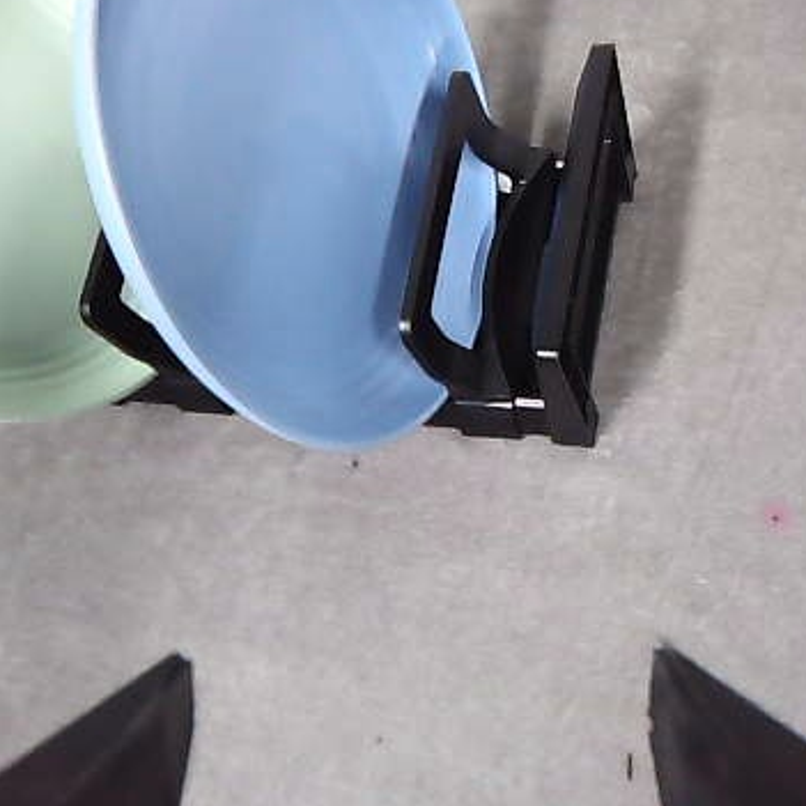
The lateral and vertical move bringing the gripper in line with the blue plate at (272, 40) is 5 centimeters to the left and 7 centimeters up.
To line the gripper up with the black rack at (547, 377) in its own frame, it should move 4 centimeters to the right and 3 centimeters down.
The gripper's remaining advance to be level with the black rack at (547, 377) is 21 centimeters.
